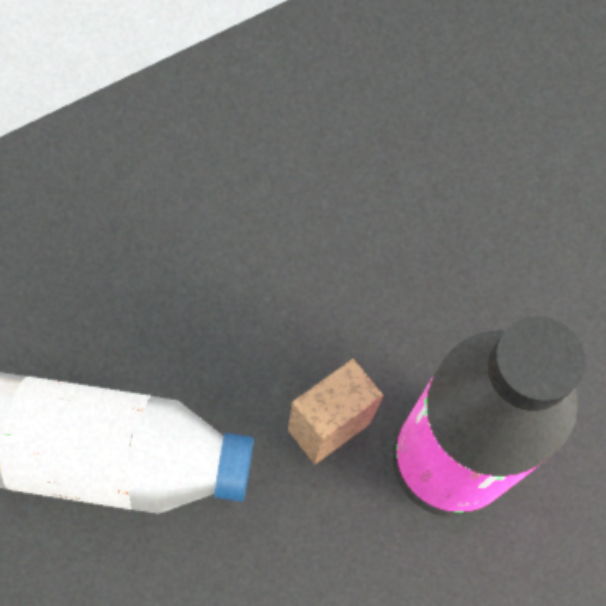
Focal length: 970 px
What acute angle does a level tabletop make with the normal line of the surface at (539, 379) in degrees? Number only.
90
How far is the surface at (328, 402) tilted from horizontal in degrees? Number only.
0
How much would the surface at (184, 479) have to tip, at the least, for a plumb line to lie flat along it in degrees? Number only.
43
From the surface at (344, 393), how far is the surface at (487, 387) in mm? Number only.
96
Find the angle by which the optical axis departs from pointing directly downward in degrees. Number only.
23
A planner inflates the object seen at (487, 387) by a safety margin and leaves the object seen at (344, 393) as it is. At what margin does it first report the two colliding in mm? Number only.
15
